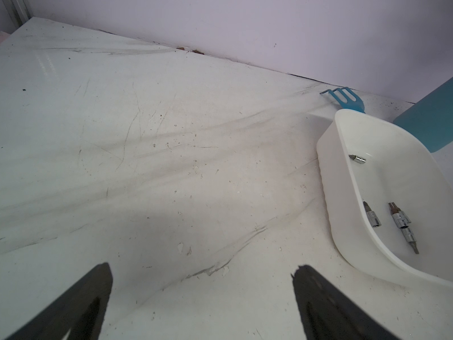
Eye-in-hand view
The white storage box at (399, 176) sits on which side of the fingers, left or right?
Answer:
right
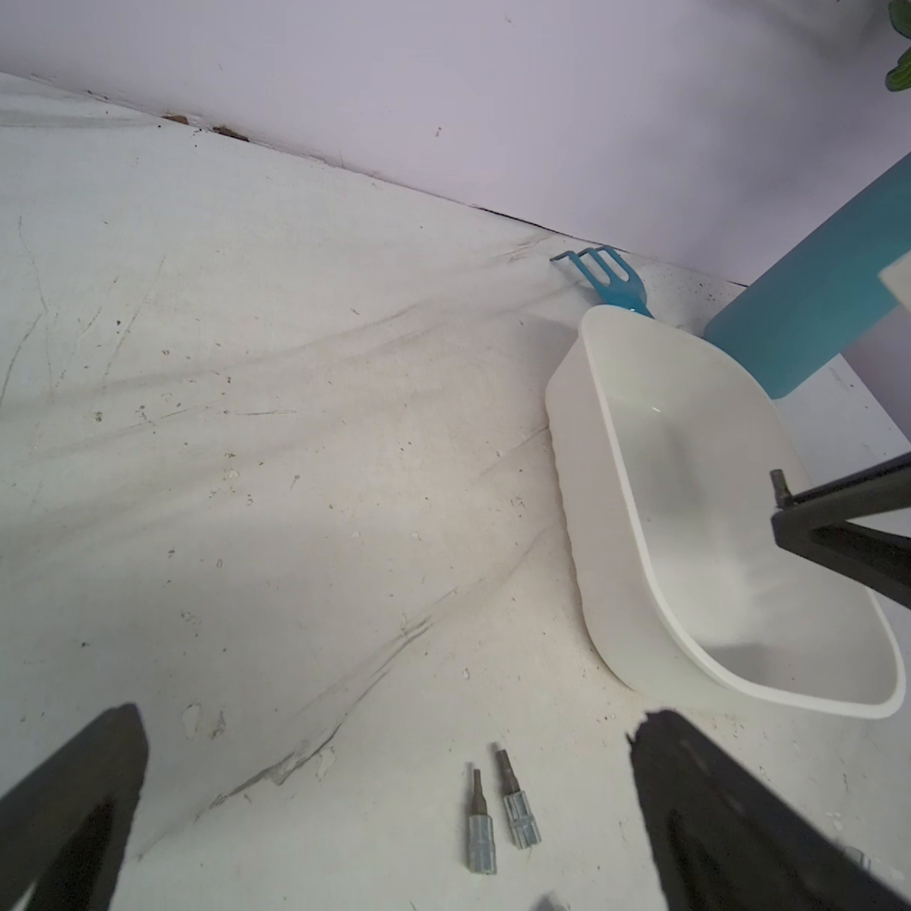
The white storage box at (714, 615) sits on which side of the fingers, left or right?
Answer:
right
